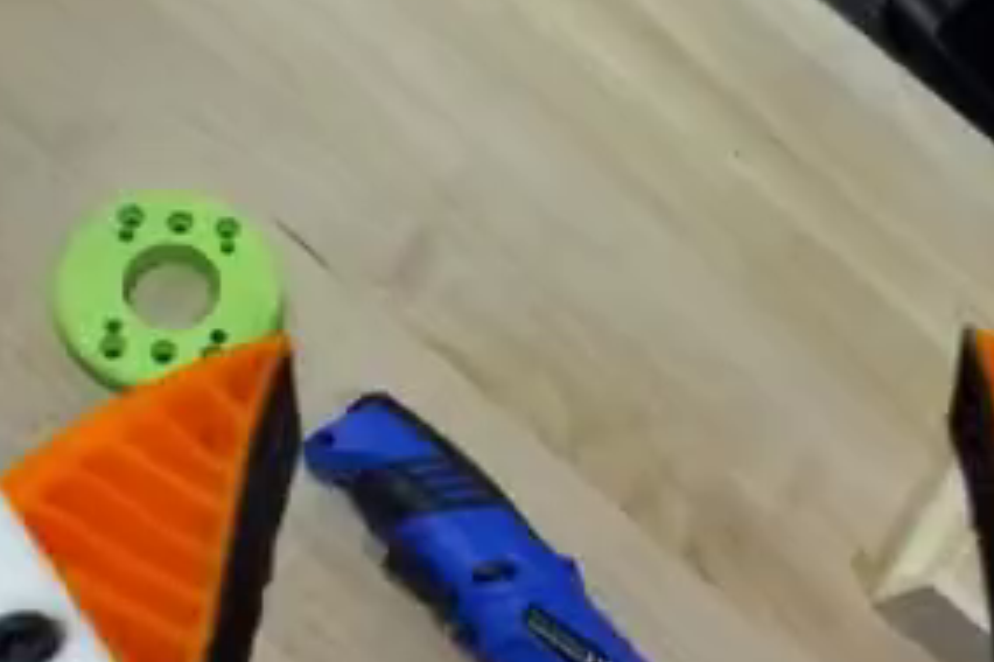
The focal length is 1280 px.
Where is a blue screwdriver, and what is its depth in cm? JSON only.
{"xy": [509, 604], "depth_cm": 49.4}
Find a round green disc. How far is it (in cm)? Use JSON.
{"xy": [169, 285], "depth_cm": 53.9}
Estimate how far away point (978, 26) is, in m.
1.772
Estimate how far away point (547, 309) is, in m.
0.594
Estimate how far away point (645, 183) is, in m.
0.638
